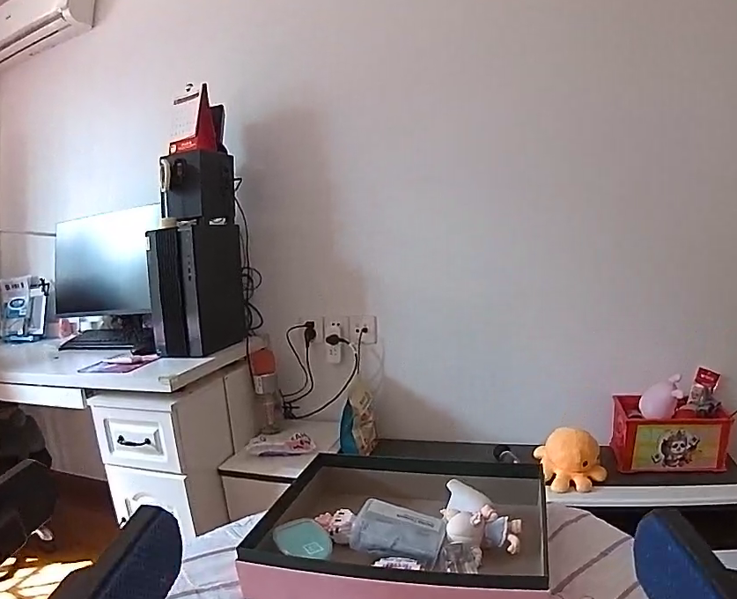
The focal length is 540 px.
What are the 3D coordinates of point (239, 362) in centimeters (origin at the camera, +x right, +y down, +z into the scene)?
(-39.7, 18.7, 162.2)

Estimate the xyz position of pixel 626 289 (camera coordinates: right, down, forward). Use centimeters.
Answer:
(75.8, -4.3, 147.8)

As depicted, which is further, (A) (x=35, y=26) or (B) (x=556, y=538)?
(A) (x=35, y=26)

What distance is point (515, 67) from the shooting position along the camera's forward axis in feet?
4.94

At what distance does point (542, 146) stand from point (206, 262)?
3.379 feet

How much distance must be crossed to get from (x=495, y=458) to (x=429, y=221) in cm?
72.2

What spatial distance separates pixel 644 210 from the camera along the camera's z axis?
4.737ft

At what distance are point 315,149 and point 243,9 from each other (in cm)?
63.3

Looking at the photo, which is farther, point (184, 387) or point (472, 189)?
point (472, 189)

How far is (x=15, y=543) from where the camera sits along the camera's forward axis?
0.11 metres

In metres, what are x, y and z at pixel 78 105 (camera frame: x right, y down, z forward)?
(-1.216, -0.840, 1.950)

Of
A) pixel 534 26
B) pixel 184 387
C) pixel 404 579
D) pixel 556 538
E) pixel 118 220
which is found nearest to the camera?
pixel 404 579

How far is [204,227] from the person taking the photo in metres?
1.50

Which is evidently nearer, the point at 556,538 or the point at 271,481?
the point at 556,538

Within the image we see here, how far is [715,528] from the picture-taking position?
1113 mm

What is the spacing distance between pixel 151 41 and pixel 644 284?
1.95 metres

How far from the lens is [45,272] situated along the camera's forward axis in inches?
81.84

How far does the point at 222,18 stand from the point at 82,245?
955 mm

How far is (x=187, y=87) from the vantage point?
1.53 m

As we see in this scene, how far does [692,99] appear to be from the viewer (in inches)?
53.75

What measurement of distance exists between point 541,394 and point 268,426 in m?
0.86

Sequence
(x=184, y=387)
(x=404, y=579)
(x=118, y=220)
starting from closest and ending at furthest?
1. (x=404, y=579)
2. (x=184, y=387)
3. (x=118, y=220)

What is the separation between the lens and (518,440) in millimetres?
1603
